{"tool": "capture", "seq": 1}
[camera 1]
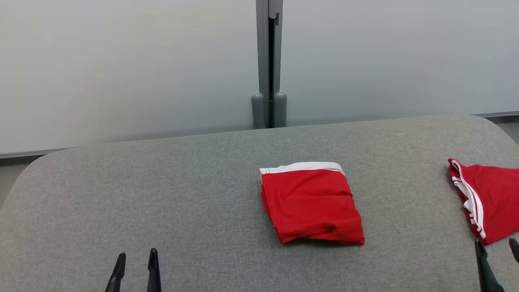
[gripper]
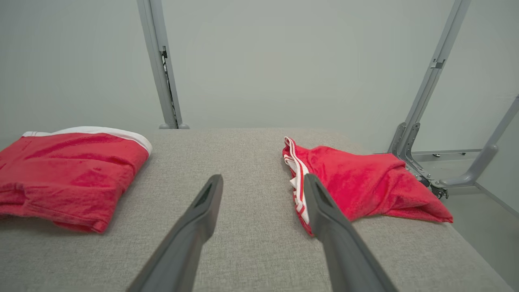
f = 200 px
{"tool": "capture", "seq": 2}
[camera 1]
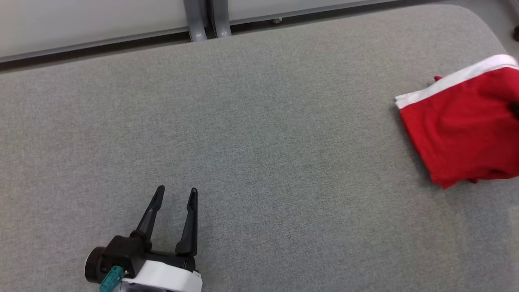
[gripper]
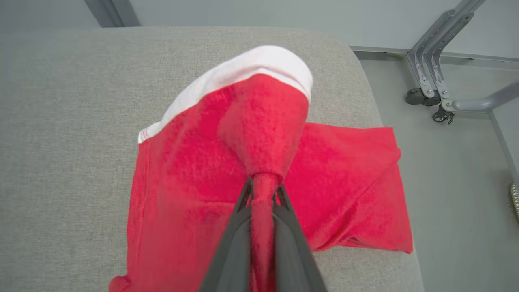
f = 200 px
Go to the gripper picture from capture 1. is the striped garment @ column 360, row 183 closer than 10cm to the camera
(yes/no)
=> No
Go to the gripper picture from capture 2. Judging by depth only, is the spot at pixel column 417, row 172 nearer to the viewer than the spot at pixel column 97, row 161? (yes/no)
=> No
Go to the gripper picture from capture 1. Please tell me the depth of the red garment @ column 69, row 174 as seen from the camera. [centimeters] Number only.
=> 20.8
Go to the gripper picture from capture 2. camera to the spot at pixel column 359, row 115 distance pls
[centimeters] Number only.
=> 26.0
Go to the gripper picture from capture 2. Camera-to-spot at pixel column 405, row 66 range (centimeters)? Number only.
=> 71.4
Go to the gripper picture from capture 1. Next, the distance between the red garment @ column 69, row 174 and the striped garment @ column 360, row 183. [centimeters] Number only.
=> 32.9
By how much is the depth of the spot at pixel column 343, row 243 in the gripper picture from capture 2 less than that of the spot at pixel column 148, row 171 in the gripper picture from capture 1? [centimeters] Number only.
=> 9.8
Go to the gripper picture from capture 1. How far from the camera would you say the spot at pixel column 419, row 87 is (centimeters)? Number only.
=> 78.1
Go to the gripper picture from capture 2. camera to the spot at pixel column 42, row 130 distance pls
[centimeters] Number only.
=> 20.6
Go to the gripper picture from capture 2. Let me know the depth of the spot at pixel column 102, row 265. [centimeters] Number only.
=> 16.8
